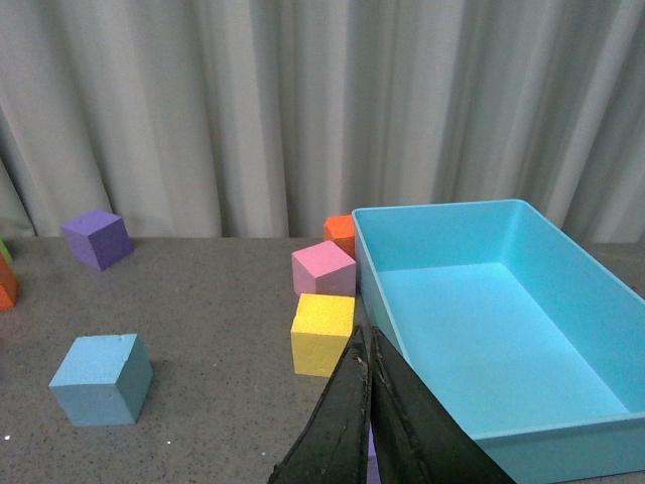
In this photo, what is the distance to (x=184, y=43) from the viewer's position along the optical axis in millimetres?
513

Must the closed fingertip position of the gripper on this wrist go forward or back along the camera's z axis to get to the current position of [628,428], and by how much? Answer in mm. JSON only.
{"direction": "forward", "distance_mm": 173}

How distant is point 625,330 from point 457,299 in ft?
0.59

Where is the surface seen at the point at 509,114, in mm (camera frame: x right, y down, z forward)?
(265, -188, 567)

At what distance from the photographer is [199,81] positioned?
0.55m

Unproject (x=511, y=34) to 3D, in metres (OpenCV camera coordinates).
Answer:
(0.252, -0.283, 0.531)

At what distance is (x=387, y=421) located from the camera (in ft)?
0.25

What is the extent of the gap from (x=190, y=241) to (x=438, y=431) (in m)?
0.62

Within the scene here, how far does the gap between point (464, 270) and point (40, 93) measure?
2.036ft

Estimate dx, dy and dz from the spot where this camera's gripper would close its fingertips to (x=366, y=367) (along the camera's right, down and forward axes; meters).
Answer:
(0.001, 0.002, -0.018)

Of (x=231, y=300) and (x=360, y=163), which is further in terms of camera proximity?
(x=360, y=163)

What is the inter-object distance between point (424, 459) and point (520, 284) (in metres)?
0.54

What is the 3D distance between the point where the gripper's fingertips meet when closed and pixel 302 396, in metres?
0.32

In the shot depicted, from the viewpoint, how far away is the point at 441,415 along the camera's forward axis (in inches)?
2.75

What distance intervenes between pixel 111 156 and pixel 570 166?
69.4cm

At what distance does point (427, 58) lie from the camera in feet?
1.75

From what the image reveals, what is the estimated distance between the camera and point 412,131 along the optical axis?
1.950 feet

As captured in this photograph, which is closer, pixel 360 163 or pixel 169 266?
pixel 169 266

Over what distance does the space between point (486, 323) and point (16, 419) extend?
50.2 centimetres

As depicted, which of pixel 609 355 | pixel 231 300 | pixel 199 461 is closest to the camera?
pixel 199 461

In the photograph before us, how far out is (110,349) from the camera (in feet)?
1.20

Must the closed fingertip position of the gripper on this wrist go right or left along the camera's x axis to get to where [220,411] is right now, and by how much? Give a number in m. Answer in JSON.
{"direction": "left", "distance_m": 0.106}

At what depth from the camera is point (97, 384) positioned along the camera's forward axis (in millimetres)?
334

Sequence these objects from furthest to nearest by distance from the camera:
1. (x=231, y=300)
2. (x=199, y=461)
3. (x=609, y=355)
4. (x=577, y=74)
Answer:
(x=577, y=74) → (x=231, y=300) → (x=609, y=355) → (x=199, y=461)

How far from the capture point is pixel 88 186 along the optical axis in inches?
23.77

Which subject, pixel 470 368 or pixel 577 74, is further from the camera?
pixel 577 74

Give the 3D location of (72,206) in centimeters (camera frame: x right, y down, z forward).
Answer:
(-38.9, -6.3, 61.6)
